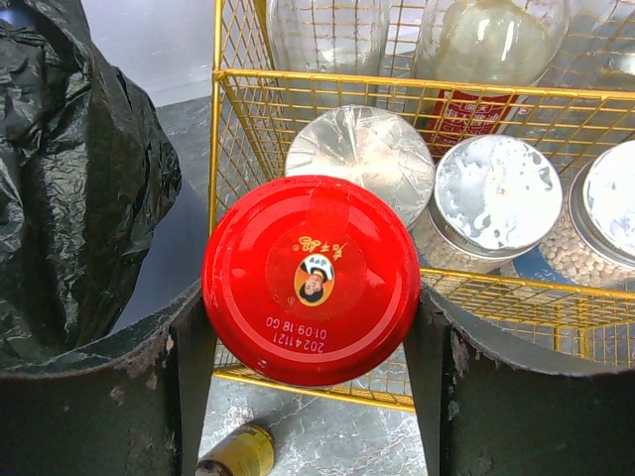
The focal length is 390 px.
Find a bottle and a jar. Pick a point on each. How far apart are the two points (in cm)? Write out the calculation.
Bottle: pixel (490, 42), depth: about 17.1 cm
Jar: pixel (364, 146), depth: about 18.0 cm
Offset in the image plane: about 7.1 cm
Depth offset = 18.0 - 17.1 = 0.9 cm
Total distance = sqrt(offset in the image plane^2 + depth offset^2) = sqrt(7.1^2 + 0.9^2) = 7.2 cm
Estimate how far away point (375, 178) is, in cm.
17.6
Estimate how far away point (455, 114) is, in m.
0.194
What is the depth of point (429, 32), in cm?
17.6
